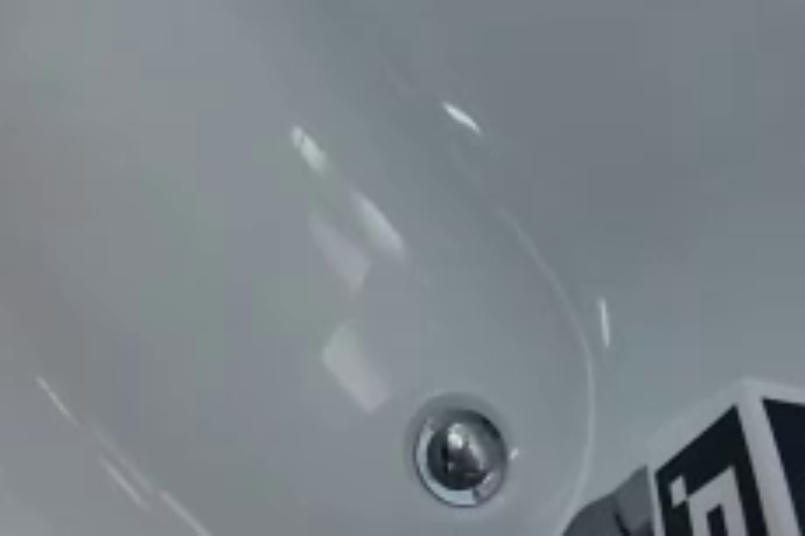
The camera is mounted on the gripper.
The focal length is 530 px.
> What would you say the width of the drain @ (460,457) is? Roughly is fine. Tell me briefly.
The real width of the drain @ (460,457) is roughly 7cm.
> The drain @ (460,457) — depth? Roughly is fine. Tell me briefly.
The drain @ (460,457) has a depth from the camera of 37cm.
